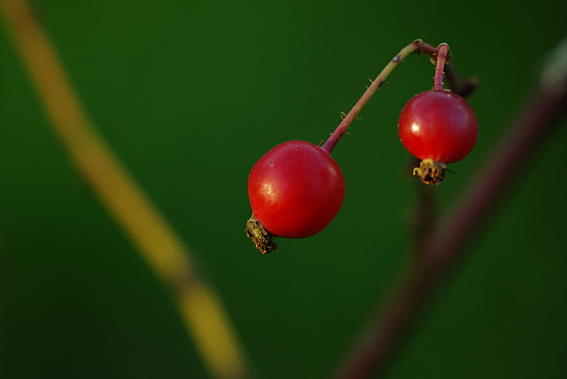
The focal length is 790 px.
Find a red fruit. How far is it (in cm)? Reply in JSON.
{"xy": [296, 190], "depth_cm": 8.1}
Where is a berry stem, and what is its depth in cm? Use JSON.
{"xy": [375, 88], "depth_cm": 8.3}
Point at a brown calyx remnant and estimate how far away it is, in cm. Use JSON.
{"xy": [260, 236], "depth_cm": 8.5}
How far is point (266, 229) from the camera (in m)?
0.084
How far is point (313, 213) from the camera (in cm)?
8.1
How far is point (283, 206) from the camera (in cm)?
8.1
